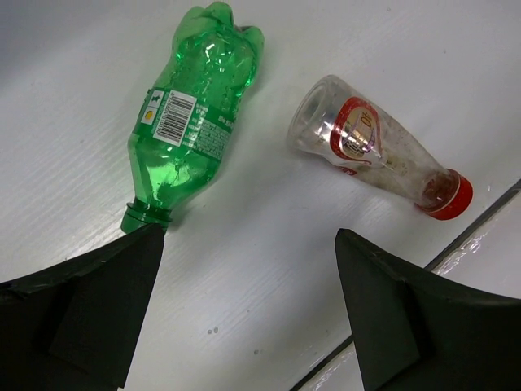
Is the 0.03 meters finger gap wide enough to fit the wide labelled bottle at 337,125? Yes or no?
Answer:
No
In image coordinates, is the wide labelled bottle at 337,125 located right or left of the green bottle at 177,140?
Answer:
right
